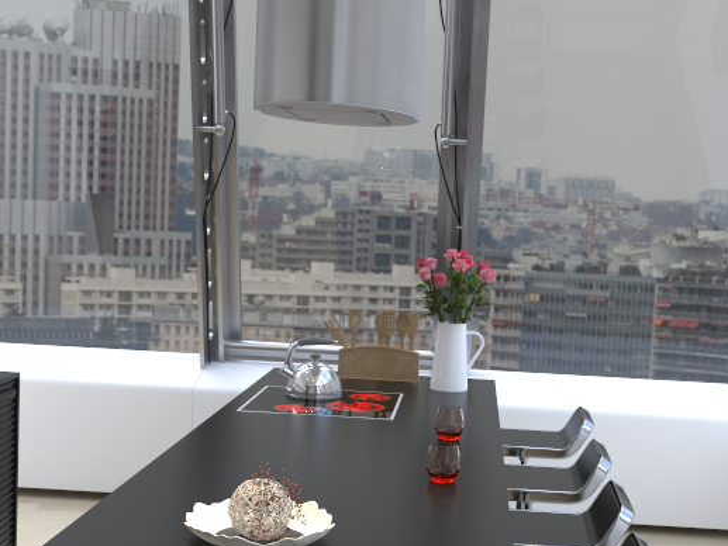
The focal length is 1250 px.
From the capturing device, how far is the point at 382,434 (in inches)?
163

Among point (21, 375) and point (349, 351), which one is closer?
point (349, 351)

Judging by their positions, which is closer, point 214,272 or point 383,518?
point 383,518

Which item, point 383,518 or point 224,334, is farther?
point 224,334

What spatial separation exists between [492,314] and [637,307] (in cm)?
78

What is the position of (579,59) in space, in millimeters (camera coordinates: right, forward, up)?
(1079, 6253, 1065)

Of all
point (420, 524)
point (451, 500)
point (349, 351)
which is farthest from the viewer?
point (349, 351)

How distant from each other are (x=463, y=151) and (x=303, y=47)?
2.38 m

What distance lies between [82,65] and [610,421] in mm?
3252

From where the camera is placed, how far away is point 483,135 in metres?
6.43

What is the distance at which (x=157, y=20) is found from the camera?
6417 mm

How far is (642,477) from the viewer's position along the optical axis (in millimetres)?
6286

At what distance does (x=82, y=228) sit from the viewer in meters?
6.82

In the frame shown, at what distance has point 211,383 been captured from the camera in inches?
257

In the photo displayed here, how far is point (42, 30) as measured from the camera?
649cm

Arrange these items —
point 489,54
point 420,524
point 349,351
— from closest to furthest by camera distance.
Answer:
point 420,524
point 349,351
point 489,54

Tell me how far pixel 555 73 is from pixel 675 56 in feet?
1.96

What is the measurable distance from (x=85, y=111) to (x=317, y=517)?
419cm

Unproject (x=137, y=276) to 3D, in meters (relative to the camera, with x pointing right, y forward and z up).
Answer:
(-1.23, 6.88, -0.02)

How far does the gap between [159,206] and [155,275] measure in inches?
15.4

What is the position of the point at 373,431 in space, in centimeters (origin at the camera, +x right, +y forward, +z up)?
(3, 419, -53)

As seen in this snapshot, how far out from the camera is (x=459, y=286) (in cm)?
519

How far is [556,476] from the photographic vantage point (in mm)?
4125
